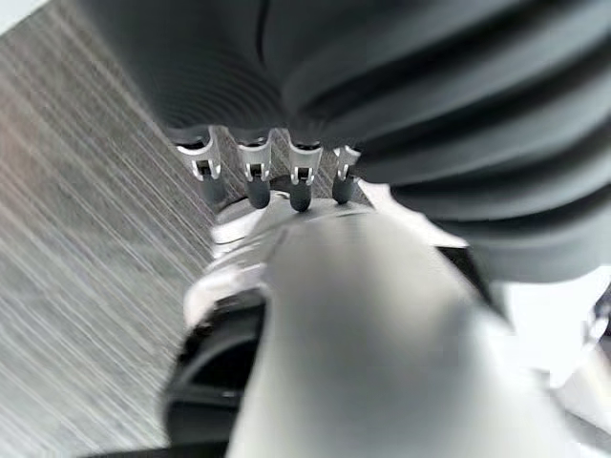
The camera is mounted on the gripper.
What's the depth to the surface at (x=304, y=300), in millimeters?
79mm
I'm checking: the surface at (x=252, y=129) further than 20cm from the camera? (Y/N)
N
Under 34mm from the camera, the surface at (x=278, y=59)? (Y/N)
N
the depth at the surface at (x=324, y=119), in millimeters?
71mm
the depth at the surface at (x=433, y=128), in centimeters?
6.0cm
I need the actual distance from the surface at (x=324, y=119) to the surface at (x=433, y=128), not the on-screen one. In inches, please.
1.0in
